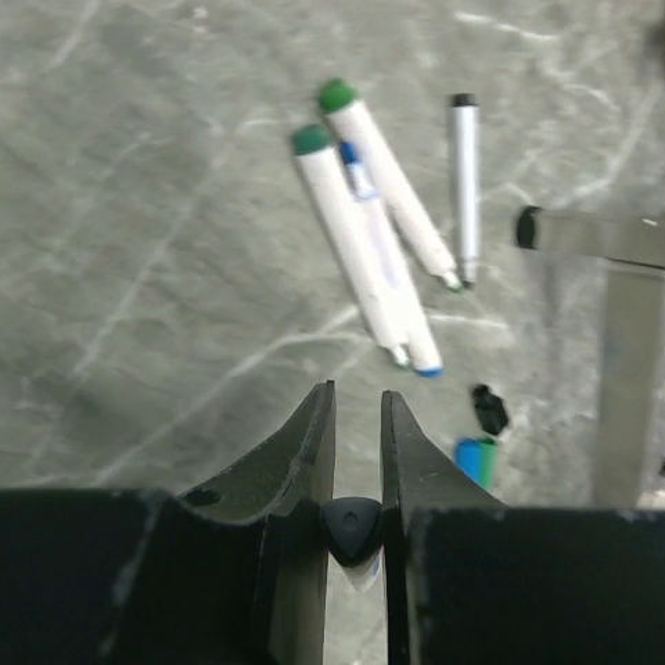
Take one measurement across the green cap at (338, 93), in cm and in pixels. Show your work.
Physical size ≈ 1.2 cm
Opposite edges: (319, 103), (351, 87)
Apparent size = sqrt((351 - 319)^2 + (103 - 87)^2) = 36 px
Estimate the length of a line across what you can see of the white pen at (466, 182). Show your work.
Physical size ≈ 8.5 cm
Opposite edges: (464, 94), (470, 287)
Apparent size = sqrt((470 - 464)^2 + (287 - 94)^2) = 193 px
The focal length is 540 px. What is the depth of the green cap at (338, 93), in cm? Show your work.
Distance = focal length * physical size / apparent size = 540 * 1.2 / 36 = 18.0 cm
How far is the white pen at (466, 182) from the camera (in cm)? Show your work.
Distance = focal length * physical size / apparent size = 540 * 8.5 / 193 = 23.8 cm
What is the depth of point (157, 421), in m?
0.171
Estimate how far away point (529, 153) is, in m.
0.281
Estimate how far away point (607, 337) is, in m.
0.281
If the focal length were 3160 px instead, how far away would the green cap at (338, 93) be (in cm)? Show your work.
Distance = focal length * physical size / apparent size = 3160 * 1.2 / 36 = 105.3 cm
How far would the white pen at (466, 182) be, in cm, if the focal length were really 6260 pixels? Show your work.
Distance = focal length * physical size / apparent size = 6260 * 8.5 / 193 = 275.7 cm
